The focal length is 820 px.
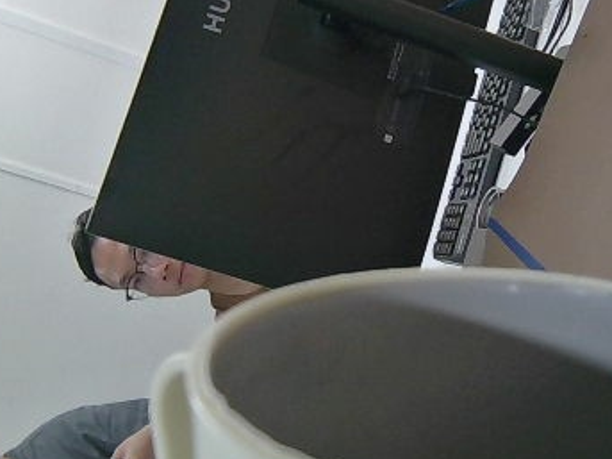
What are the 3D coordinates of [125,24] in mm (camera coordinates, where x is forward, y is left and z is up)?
(2548, 534, 615)

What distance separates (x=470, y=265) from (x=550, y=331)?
0.729 m

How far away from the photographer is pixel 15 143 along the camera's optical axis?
2.610m

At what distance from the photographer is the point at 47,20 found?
2528mm

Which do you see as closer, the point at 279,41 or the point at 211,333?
the point at 211,333

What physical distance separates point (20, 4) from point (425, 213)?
6.624 feet

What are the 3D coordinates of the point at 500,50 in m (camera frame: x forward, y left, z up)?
(0.771, -0.185, 0.171)

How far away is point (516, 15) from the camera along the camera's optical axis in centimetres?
115.8

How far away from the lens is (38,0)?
2511mm

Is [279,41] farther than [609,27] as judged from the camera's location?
Yes

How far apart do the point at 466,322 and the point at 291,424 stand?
37 mm

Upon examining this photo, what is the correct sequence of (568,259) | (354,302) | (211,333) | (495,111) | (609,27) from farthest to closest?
1. (495,111)
2. (609,27)
3. (568,259)
4. (354,302)
5. (211,333)

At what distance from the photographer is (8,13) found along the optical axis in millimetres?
2512

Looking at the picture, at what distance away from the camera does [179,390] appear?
0.116 meters

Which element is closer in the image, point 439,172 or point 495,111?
point 439,172

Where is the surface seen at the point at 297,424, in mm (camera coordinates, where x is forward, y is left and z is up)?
(142, 1, -33)

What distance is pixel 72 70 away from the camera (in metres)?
2.570

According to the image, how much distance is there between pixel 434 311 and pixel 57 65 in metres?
2.579

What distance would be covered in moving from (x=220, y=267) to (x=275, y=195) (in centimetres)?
8.7

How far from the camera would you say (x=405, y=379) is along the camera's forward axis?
15.2 cm

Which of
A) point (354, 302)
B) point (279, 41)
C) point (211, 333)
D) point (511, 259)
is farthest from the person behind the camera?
point (279, 41)

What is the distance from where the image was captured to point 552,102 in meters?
0.702

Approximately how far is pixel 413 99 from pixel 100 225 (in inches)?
13.07
